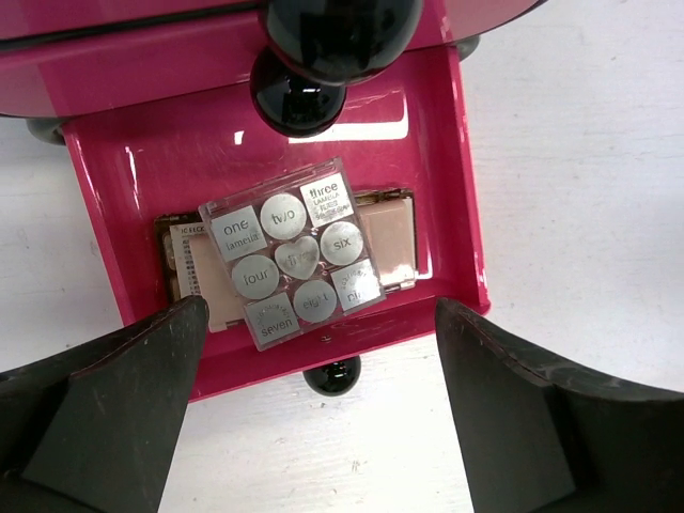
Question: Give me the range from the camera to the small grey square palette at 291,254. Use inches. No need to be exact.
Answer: 7 in

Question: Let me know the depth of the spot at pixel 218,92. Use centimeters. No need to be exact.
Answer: 20 cm

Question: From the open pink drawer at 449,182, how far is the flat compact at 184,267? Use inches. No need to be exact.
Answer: 5 in

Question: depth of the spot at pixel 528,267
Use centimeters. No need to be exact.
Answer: 26 cm

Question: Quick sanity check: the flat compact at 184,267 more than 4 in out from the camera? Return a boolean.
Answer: true

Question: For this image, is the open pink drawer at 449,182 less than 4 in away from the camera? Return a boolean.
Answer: false

